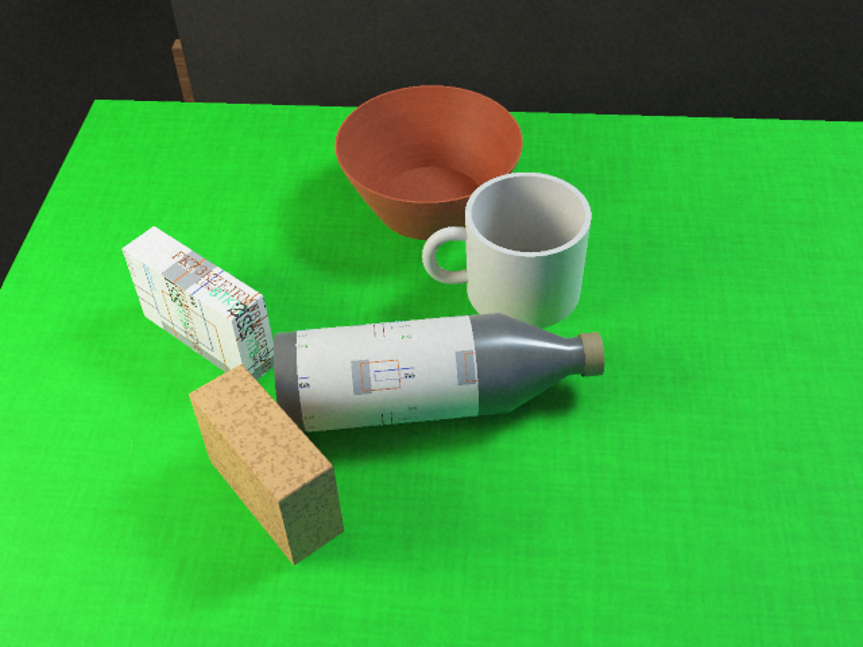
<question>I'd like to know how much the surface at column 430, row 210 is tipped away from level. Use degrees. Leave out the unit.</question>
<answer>69</answer>
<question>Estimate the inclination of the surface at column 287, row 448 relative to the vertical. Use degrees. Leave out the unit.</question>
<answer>90</answer>
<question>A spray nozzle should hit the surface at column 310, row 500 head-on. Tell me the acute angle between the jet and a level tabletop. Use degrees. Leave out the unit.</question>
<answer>0</answer>
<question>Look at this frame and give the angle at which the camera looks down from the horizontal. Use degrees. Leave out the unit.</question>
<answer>48</answer>
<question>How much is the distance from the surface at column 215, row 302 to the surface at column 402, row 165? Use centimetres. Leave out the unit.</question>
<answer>26</answer>
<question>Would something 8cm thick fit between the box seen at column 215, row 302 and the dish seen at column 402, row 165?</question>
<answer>Yes.</answer>
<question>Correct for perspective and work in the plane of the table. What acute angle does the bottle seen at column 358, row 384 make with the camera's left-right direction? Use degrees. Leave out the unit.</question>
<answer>6</answer>
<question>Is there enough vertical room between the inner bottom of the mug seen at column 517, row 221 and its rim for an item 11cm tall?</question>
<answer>No.</answer>
